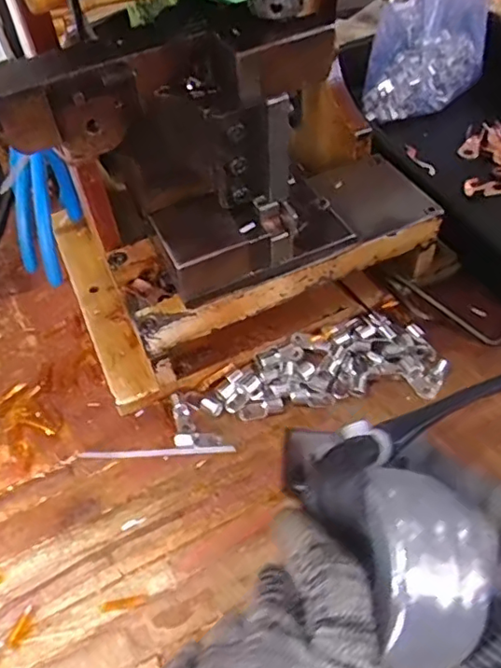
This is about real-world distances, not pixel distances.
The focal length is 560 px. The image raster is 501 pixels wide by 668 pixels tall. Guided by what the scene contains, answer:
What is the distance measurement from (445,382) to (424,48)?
0.410 meters

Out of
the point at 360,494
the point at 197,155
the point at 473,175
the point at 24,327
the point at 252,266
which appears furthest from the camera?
the point at 473,175

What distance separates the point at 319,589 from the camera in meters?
0.180

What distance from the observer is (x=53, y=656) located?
1.097 ft

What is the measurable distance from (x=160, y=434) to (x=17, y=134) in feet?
0.758

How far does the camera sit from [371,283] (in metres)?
0.470

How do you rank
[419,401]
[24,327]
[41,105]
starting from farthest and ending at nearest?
[24,327] → [419,401] → [41,105]

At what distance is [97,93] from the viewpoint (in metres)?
0.281

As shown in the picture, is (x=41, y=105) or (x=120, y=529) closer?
(x=41, y=105)

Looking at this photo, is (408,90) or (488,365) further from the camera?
(408,90)

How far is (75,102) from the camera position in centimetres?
27.7

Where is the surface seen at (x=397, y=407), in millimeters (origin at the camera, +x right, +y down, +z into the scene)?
(104, 51, 417)

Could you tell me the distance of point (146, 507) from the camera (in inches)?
15.14

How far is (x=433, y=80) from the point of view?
2.085 ft

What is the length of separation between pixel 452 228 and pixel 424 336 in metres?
0.098

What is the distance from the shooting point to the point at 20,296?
0.509 metres

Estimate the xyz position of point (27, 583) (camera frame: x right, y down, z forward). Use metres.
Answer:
(-0.141, 0.156, 0.359)

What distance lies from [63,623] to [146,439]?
0.404 feet

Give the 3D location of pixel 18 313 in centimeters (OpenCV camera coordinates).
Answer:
(-21.0, -1.8, 49.7)

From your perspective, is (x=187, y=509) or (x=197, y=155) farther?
(x=187, y=509)

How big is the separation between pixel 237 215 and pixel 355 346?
0.474ft

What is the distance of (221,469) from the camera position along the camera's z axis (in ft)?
1.309

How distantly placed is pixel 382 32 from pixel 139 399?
1.600 ft
